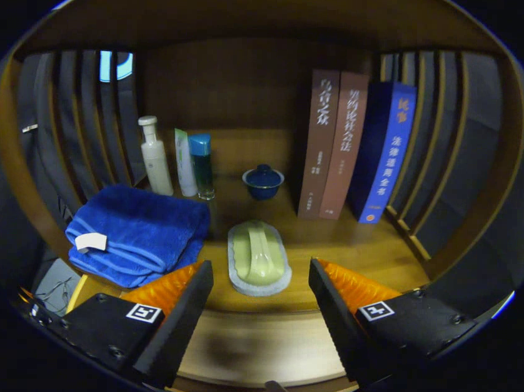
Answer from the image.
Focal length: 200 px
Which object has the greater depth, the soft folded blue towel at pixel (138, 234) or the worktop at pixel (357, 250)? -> the worktop
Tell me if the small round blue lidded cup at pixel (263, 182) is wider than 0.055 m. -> yes
